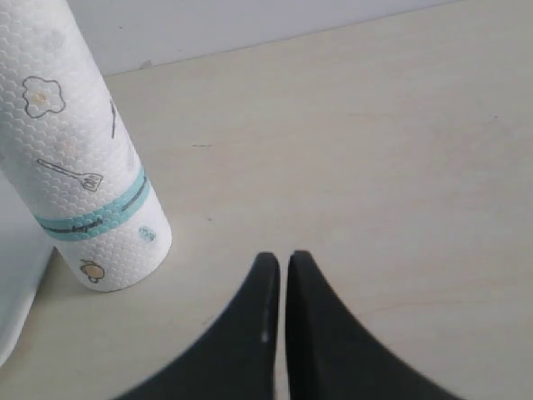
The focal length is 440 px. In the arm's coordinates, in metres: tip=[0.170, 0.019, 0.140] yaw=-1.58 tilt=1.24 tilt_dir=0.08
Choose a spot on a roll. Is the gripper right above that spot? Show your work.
Roll: at (70, 161)
Going straight down, the gripper lands: below the image
Error right in the image: about -0.144 m
Error up in the image: about 0.141 m
Image right, in the arm's axes = (cos(yaw), sin(yaw)) = (cos(-1.58), sin(-1.58)) = (-0.009, -1.000)
Image up, in the arm's axes = (-sin(yaw), cos(yaw)) = (1.000, -0.009)
Move = error right * image right + error up * image up = -0.144 * (-0.009, -1.000) + 0.141 * (1.000, -0.009) = (0.142, 0.143) m
Target = tip + move = (0.170, 0.019) + (0.142, 0.143) = (0.312, 0.162) m
Distance to move = sqrt(0.142^2 + 0.143^2) = 0.202 m
Lined up (within 0.02 m)? 0.202 >= 0.02, so no
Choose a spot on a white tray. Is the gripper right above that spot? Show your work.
White tray: at (24, 246)
Going straight down, the gripper lands: below the image
Error right in the image: about -0.267 m
Error up in the image: about 0.183 m
Image right, in the arm's axes = (cos(yaw), sin(yaw)) = (cos(-1.58), sin(-1.58)) = (-0.009, -1.000)
Image up, in the arm's axes = (-sin(yaw), cos(yaw)) = (1.000, -0.009)
Move = error right * image right + error up * image up = -0.267 * (-0.009, -1.000) + 0.183 * (1.000, -0.009) = (0.185, 0.265) m
Target = tip + move = (0.170, 0.019) + (0.185, 0.265) = (0.355, 0.284) m
Distance to move = sqrt(0.185^2 + 0.265^2) = 0.323 m
Lined up (within 0.02 m)? 0.323 >= 0.02, so no
